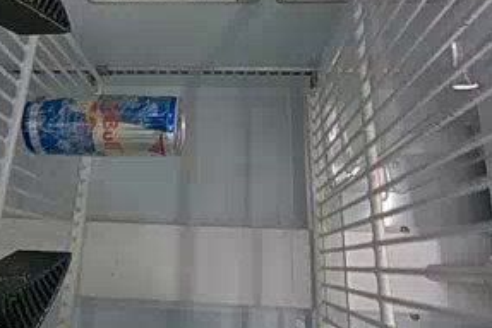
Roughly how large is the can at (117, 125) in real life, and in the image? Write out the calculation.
Actual size ≈ 13.4 cm
Opposite edges: (23, 125), (184, 125)
Apparent size = 184 - 23 = 161 px
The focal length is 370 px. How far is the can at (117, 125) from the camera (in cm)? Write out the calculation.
Distance = focal length · actual size / apparent size = 370 · 13.4 / 161 = 30.8 cm
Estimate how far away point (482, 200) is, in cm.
42.8
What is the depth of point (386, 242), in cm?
23.4
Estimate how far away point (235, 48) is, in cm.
42.4
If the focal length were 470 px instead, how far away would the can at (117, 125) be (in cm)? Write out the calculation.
Distance = focal length · actual size / apparent size = 470 · 13.4 / 161 = 39.1 cm
